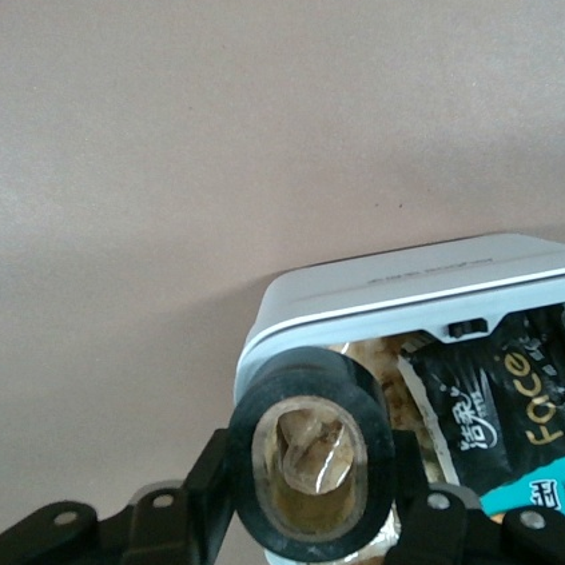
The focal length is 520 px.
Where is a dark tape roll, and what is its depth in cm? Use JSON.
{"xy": [307, 526], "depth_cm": 14.1}
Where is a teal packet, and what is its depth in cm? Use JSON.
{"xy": [553, 485], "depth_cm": 18.3}
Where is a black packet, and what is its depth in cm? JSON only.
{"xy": [557, 385], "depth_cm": 16.6}
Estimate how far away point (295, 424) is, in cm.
15.0
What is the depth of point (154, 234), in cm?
25.6
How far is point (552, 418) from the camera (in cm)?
16.6
